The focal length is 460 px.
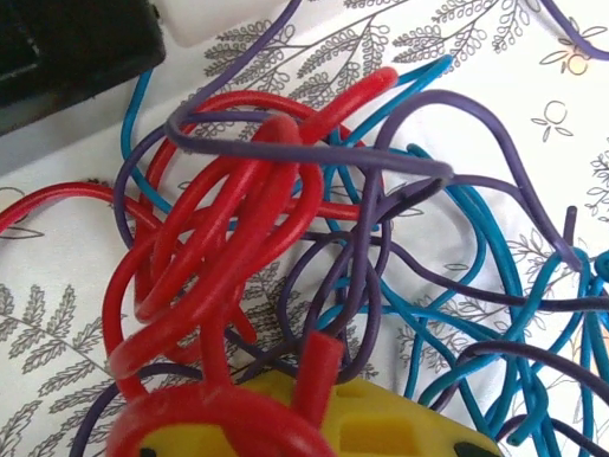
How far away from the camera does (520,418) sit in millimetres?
105

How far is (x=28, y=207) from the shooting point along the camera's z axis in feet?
0.28

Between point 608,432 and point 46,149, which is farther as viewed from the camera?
point 608,432

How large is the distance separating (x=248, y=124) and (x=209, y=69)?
1.4cm

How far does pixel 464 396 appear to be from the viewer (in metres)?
0.10

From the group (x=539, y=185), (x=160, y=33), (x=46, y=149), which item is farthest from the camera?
(x=539, y=185)

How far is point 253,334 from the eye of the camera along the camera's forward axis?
3.69 inches

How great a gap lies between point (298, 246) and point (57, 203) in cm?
4.8

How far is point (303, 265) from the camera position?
0.10 m

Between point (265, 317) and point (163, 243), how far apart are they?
32mm

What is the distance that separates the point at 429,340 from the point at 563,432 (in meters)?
0.04

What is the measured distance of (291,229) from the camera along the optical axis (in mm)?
62

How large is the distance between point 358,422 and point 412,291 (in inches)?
1.52

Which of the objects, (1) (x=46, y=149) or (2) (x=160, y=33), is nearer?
(2) (x=160, y=33)

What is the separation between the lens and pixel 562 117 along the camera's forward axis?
0.358 ft

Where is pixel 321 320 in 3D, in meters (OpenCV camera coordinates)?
(0.003, 0.018, 0.093)

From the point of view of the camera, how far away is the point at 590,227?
0.366 feet

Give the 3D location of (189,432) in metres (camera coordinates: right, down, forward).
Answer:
(-0.017, 0.030, 0.068)

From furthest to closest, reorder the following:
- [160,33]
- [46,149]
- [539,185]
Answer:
[539,185]
[46,149]
[160,33]

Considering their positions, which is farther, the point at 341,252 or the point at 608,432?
the point at 608,432

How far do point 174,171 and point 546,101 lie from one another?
0.09m

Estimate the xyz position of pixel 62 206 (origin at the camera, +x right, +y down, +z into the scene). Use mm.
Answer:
(-47, -4, 88)

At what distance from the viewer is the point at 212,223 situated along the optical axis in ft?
0.20
